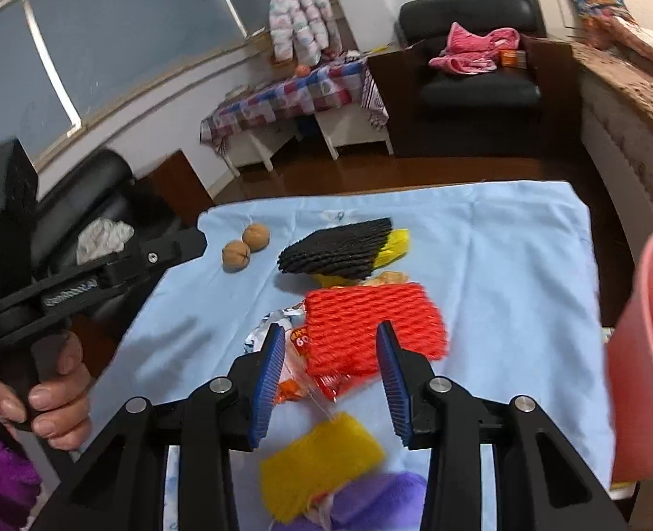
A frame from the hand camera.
The image puts pixel column 265, row 414 at a depth of 8 cm.
The distance from the camera to pixel column 415, row 46 comes out to 103 cm.
The z-distance from the camera to pixel column 426, row 139 is 121 cm.
The distance from the camera to pixel column 162, row 359 comes out to 29 cm.
Between pixel column 502, row 94 and pixel column 302, row 374, the nearer to the camera turns out to be pixel column 302, row 374.
